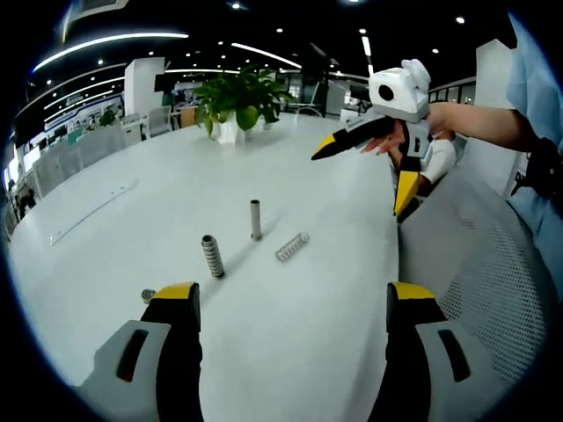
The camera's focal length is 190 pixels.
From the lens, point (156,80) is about 224.0 centimetres away.
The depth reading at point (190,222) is 26.7 centimetres.
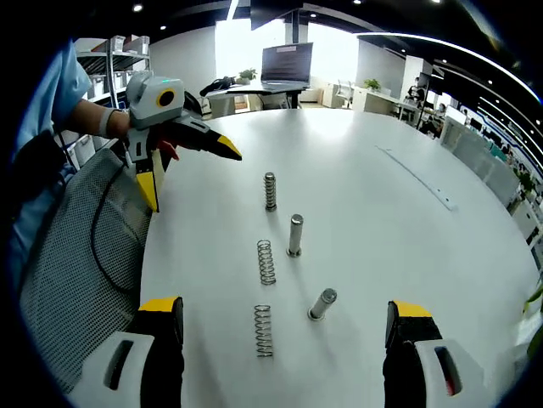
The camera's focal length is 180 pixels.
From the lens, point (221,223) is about 24.4 centimetres away.
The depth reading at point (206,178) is 32.3 centimetres.
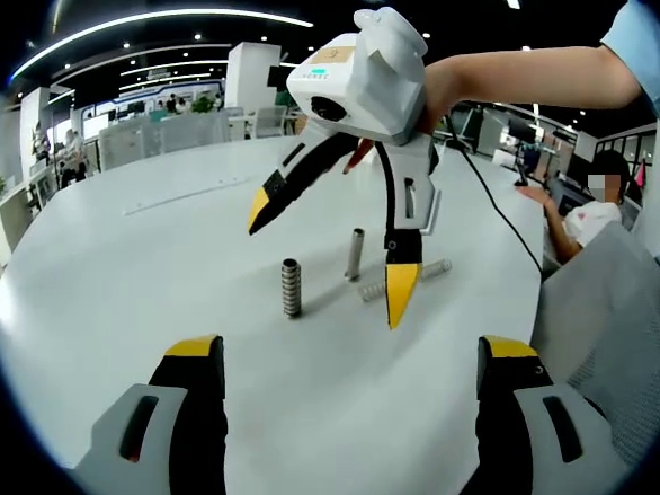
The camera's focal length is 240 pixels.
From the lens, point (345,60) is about 9.2 centimetres away.
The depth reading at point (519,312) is 21.1 centimetres.
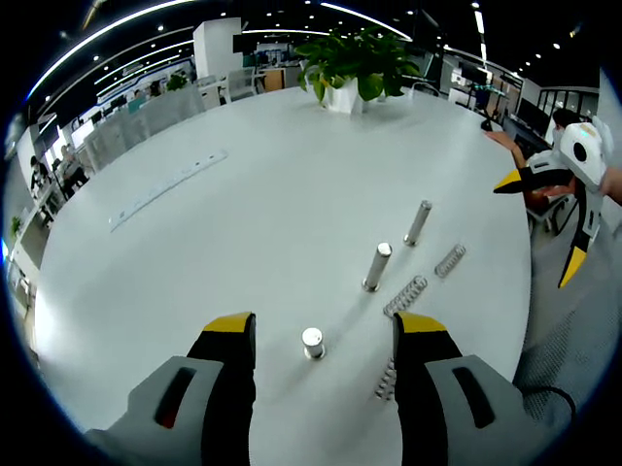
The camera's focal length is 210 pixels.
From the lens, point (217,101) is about 218.5 centimetres away.
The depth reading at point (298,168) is 33.6 centimetres.
